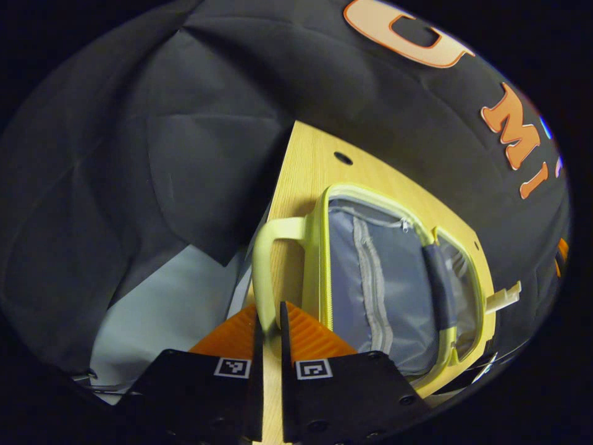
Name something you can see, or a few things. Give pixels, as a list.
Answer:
- yellow-green suitcase (323, 259)
- white pump bottle (504, 298)

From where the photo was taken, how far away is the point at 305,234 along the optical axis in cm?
18.0

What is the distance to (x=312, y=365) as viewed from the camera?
0.193ft

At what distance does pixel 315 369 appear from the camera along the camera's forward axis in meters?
0.056

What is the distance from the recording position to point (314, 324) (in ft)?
0.330

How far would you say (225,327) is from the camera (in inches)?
3.49

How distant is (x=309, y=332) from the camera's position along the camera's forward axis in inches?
3.68
